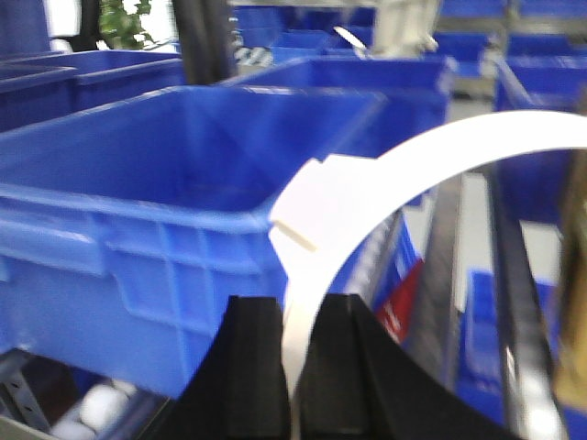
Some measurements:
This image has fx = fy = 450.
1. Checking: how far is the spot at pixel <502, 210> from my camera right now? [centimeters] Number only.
62.5
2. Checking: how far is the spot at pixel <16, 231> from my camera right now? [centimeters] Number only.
30.3
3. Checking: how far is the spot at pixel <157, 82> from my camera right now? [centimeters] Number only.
95.5
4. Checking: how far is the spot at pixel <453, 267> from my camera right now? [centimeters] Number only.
48.3
